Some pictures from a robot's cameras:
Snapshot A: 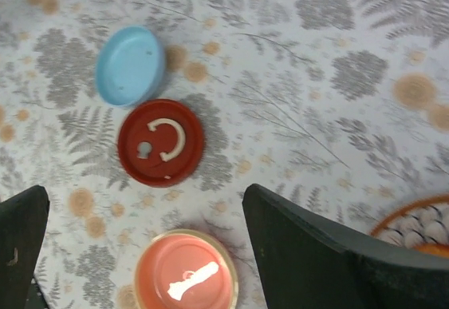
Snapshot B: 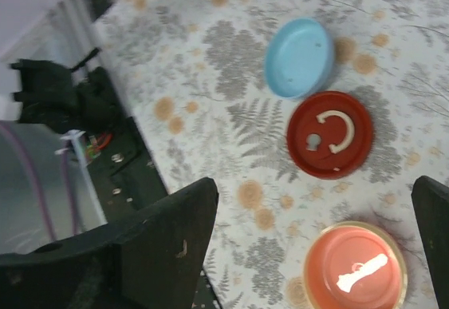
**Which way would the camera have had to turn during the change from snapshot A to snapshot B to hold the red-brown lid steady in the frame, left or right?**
right

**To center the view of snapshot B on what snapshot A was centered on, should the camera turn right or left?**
right

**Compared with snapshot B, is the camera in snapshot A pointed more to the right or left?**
right

